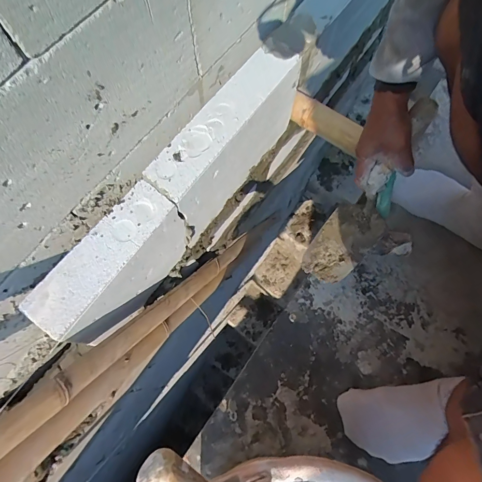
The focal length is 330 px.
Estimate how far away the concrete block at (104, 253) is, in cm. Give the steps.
Edge pixels: (173, 204), (46, 333)
Actual size ≈ 29.8 cm
Size in the image = √((173 − 46)² + (333 − 204)²) = 181 px
Depth = focal length × actual size / size in the image = 330 × 29.8 / 181 = 54.3 cm
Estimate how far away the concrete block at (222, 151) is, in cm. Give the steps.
Edge pixels: (301, 61), (174, 201)
Actual size ≈ 35.4 cm
Size in the image = √((301 − 174)² + (201 − 61)²) = 189 px
Depth = focal length × actual size / size in the image = 330 × 35.4 / 189 = 61.8 cm
